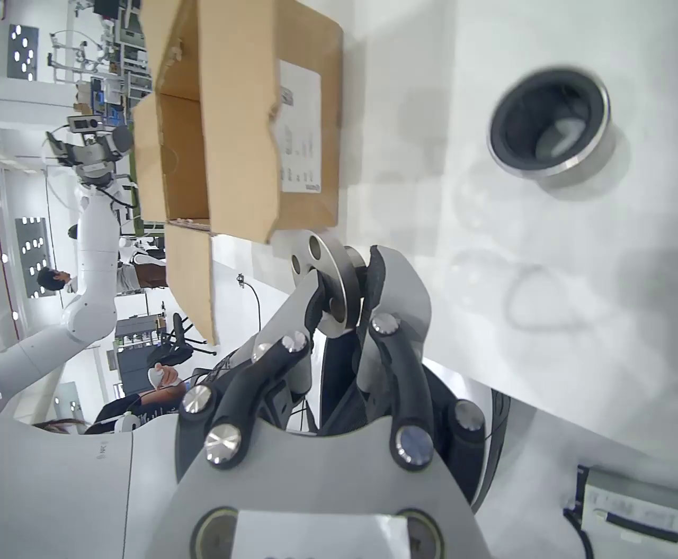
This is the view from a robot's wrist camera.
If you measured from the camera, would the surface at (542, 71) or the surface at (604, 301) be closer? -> the surface at (542, 71)
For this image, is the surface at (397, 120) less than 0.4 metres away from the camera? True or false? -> true
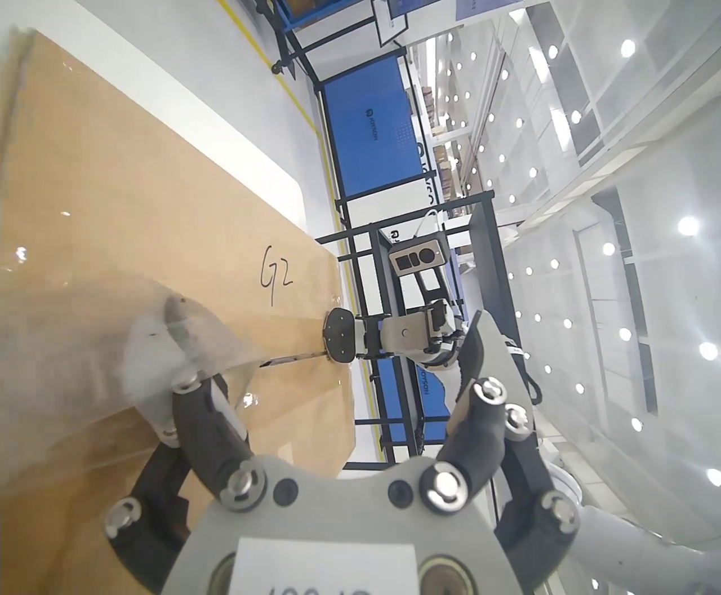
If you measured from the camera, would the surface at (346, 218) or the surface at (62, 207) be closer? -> the surface at (62, 207)
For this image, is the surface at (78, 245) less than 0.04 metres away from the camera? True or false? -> false
